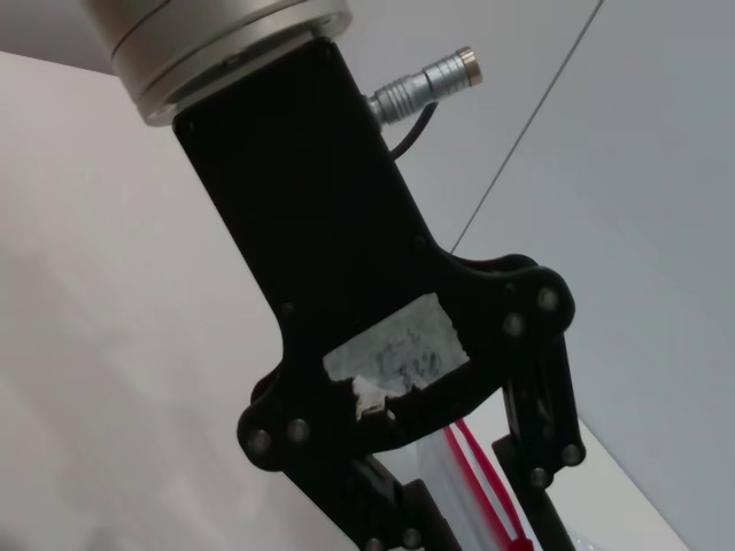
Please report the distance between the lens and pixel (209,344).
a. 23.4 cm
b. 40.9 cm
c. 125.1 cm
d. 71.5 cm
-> b
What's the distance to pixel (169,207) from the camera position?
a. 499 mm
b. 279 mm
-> a
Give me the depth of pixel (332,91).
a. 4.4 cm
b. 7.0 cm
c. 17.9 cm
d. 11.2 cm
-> d
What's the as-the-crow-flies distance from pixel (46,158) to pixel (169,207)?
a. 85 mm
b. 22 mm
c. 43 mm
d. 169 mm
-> a
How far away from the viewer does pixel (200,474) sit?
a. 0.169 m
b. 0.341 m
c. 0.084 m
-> b
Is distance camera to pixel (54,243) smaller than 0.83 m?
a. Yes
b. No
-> a
